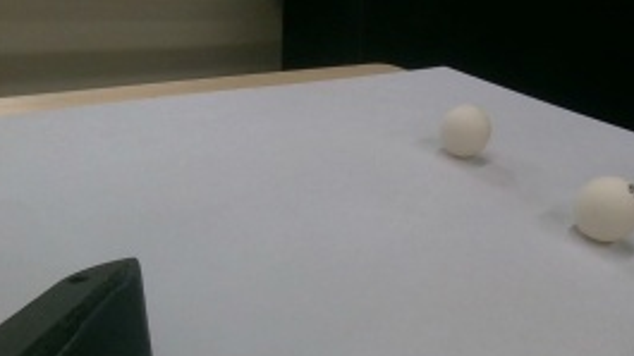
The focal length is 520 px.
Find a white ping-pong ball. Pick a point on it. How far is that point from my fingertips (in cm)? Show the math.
Where the fingertips would meet: at (389, 273), depth ≈ 11.2 cm
White ping-pong ball: at (611, 201), depth ≈ 30.0 cm
Forward = object depth − fingertip depth = 30.0 − 11.2 = 18.8 cm
Right of the fingertips ≈ 14.7 cm
Down from the fingertips ≈ -3.0 cm
Straight-line distance = √(forward² + right² + down²) = √(18.8² + 14.7² + (-3.0)²) = 24.1 cm
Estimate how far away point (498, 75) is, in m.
0.99
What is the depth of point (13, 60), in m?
1.26
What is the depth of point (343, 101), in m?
0.49
